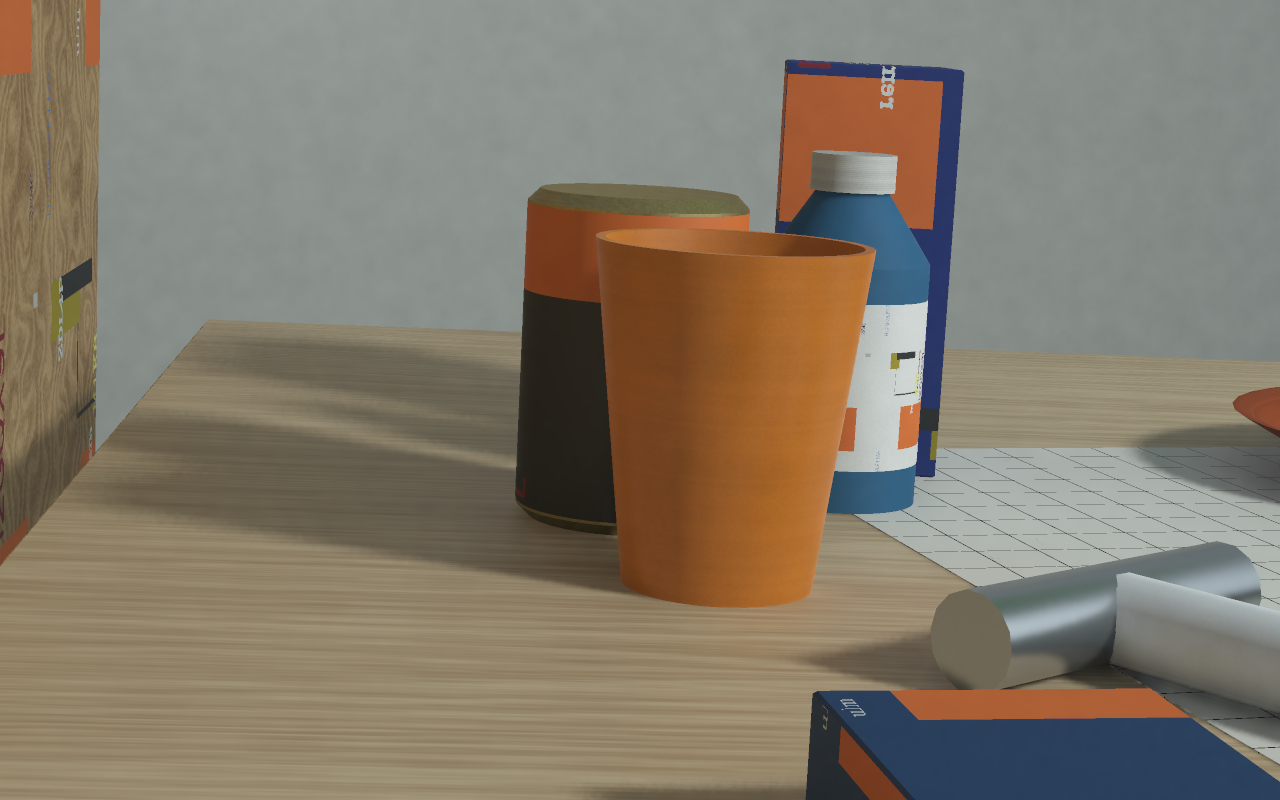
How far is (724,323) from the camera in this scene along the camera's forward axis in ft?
2.031

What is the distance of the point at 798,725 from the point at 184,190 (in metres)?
3.253

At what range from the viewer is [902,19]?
13.310ft

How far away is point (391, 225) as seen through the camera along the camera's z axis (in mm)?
3794

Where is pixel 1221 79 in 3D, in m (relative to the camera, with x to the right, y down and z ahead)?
(1.125, -0.620, 4.312)

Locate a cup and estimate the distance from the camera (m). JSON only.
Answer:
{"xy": [726, 405], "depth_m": 0.626}

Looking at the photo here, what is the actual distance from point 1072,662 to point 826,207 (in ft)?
0.802

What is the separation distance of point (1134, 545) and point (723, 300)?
0.210 meters

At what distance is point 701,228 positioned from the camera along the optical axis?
2.338 ft

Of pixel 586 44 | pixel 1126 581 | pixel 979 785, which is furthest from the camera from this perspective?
pixel 586 44

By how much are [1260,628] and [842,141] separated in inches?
12.78

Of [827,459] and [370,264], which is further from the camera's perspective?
[370,264]

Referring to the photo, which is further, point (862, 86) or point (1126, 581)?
point (862, 86)

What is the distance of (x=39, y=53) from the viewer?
100.3 cm

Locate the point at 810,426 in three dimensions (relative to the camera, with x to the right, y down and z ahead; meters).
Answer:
(0.049, 0.008, 0.636)

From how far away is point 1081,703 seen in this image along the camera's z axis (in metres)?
0.460

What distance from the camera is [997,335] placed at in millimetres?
4237

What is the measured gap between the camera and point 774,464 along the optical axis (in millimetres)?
633
